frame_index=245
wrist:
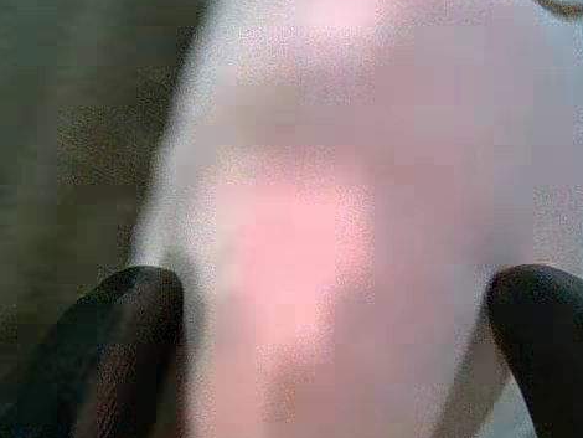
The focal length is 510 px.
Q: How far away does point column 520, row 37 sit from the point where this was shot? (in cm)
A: 10.2 cm
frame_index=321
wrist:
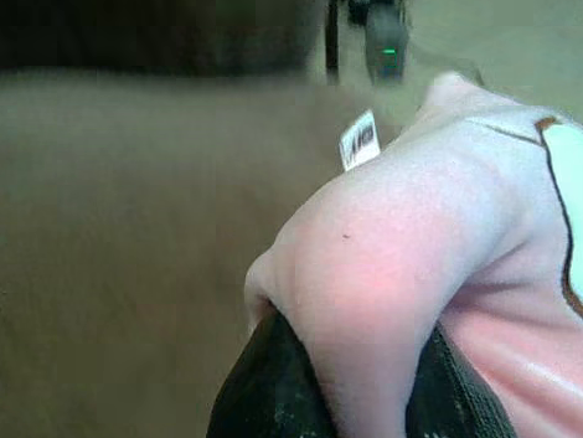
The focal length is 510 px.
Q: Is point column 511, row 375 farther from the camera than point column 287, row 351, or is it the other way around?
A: point column 511, row 375
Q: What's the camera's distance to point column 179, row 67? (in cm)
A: 40.7 cm
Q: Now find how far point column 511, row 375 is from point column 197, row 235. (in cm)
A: 19.4 cm
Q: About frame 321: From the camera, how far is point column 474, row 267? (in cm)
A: 8.1 cm
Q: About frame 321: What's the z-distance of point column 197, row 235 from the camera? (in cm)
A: 26.6 cm
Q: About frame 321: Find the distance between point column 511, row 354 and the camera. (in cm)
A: 9.8 cm
